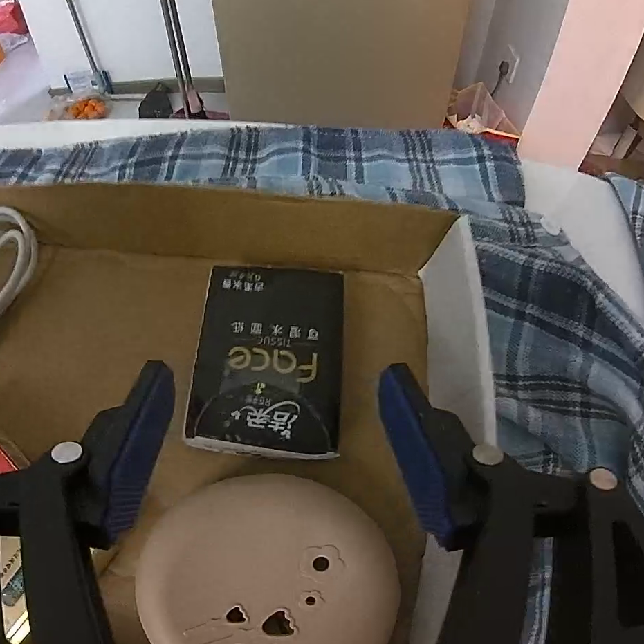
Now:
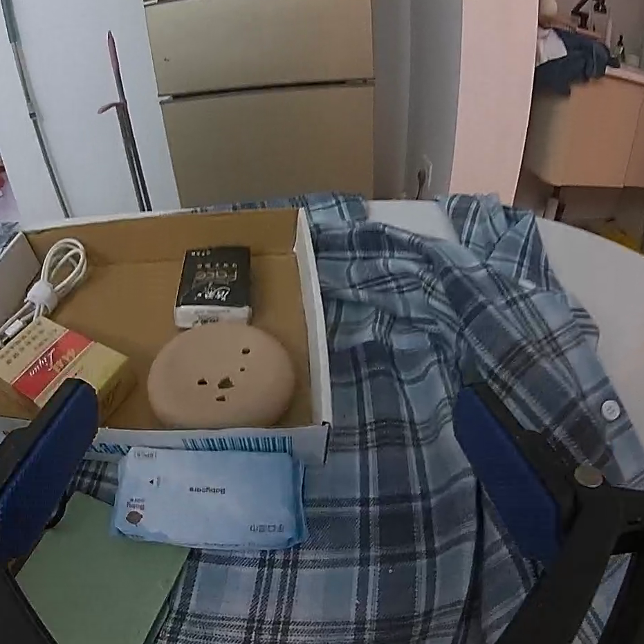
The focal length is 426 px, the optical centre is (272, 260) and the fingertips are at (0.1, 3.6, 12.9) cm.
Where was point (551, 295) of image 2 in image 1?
out of view
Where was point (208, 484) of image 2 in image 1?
out of view
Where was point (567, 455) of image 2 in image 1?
out of view
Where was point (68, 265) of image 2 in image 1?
[3, 263]
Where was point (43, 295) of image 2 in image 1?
out of view
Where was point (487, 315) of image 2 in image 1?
out of view
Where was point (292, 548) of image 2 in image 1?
out of view
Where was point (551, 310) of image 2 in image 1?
out of view
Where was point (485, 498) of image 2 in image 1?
out of view
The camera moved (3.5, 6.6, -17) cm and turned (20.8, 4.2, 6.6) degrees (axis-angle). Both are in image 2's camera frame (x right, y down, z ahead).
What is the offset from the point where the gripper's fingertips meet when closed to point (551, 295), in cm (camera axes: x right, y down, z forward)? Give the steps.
In image 1: out of view, so can't triangulate
Depth by eye ≈ 22.6 cm
Right of the camera ≈ 17.6 cm
Down from the camera ≈ 2.2 cm
Offset = (right, down, depth) − fingertips = (17.6, 2.2, 22.6) − (0.1, 3.6, 12.9) = (17.5, -1.4, 9.7) cm
Would closing now pinch that exact spot? no
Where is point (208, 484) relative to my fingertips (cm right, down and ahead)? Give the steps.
In image 1: out of view, so can't triangulate
Depth by eye ≈ 15.3 cm
Right of the camera ≈ -2.6 cm
Down from the camera ≈ 9.0 cm
Offset = (right, down, depth) − fingertips = (-2.6, 9.0, 15.3) − (0.1, 3.6, 12.9) = (-2.7, 5.4, 2.4) cm
Would closing now pinch that exact spot? no
